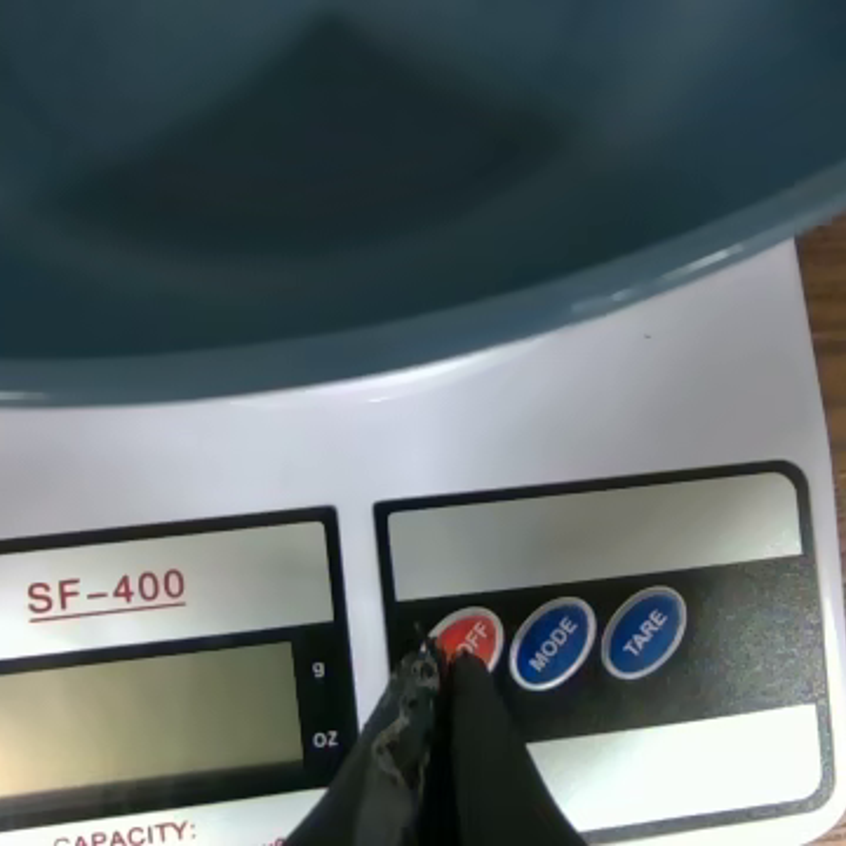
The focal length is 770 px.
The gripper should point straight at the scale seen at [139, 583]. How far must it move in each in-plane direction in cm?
left by 4.6 cm, up by 0.1 cm

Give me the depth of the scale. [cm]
11.3 cm

